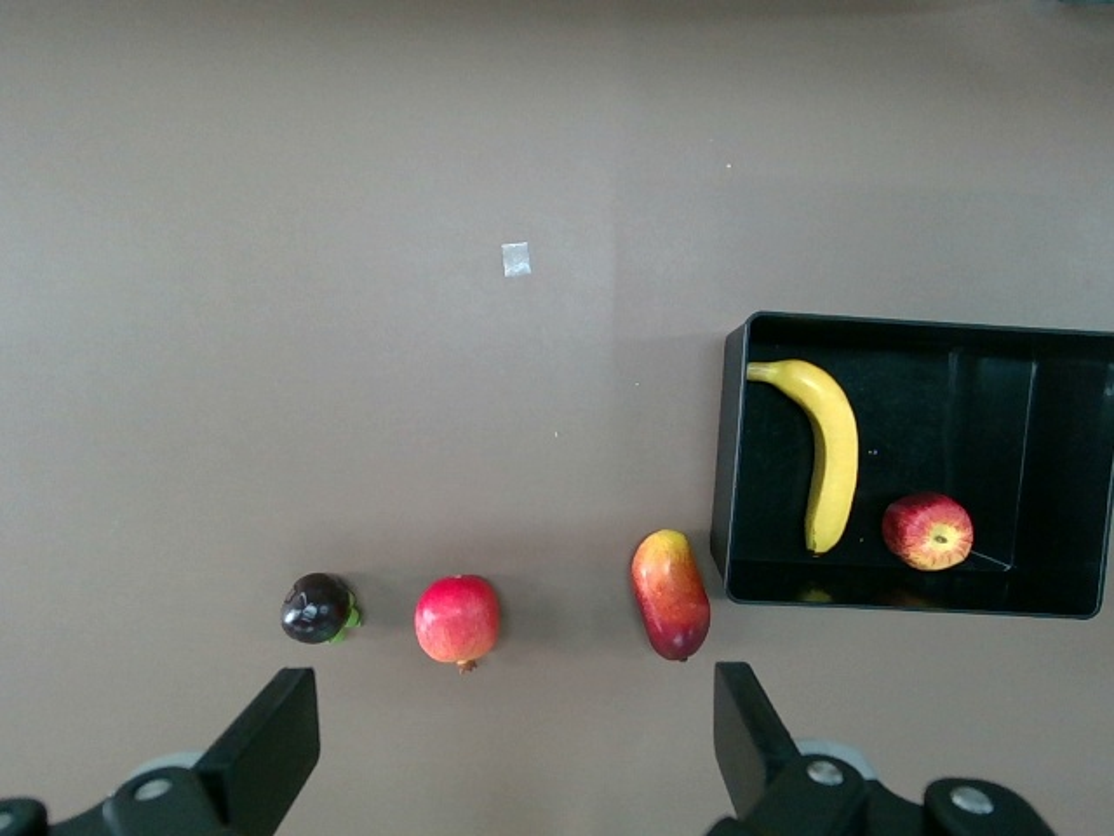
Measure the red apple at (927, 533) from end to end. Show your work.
Physical span ≈ 7.0 cm
Edges: (927, 492), (927, 570)
Span in pixels = 570 - 492 = 78 px
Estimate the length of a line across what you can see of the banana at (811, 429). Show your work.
Physical span ≈ 16.3 cm
Edges: (787, 358), (845, 524)
Span in pixels = sqrt((845 - 787)^2 + (524 - 358)^2) = 176 px
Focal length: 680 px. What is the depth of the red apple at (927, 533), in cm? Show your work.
Depth = focal length * physical span / span in pixels = 680 * 7.0 / 78 = 61.0 cm
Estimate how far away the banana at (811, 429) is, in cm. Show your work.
Depth = focal length * physical span / span in pixels = 680 * 16.3 / 176 = 63.0 cm
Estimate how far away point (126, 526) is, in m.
0.647
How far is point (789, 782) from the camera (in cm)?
10.4
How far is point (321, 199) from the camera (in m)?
0.622
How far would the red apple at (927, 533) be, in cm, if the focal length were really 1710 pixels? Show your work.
Depth = focal length * physical span / span in pixels = 1710 * 7.0 / 78 = 153.5 cm
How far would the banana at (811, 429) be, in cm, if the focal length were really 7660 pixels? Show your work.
Depth = focal length * physical span / span in pixels = 7660 * 16.3 / 176 = 709.4 cm
